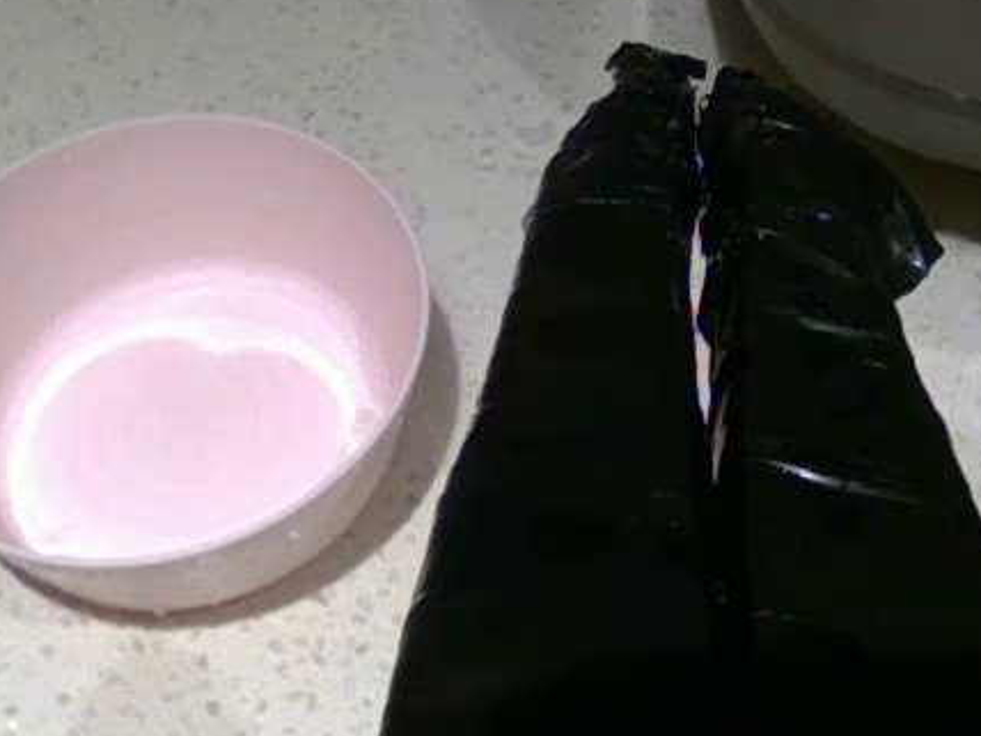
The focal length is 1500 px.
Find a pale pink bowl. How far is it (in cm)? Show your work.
Position in the image: (157, 310)
Edge pixels: (64, 590), (229, 118)
Span in pixels = √((229 - 64)² + (590 - 118)²) = 500 px
Physical span ≈ 11.6 cm
Depth = focal length · physical span / span in pixels = 1500 · 11.6 / 500 = 34.8 cm
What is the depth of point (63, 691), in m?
0.32
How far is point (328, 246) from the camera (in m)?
0.36
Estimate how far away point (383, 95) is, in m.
0.42
